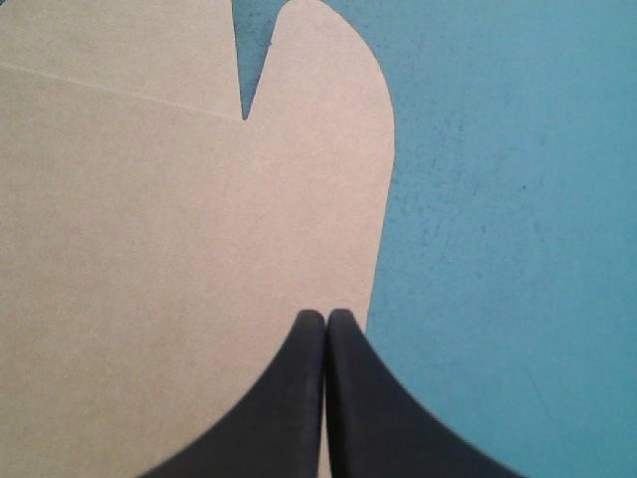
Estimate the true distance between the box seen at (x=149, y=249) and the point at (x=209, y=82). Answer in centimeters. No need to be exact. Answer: It's about 12 cm.
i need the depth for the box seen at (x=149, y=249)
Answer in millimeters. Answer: Looks like 290 mm.
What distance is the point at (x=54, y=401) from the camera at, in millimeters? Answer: Looks like 260 mm.
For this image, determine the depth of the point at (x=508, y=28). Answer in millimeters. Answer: It's 372 mm away.
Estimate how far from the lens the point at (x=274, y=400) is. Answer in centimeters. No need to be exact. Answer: Maybe 8 cm.
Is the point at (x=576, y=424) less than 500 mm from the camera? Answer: Yes.
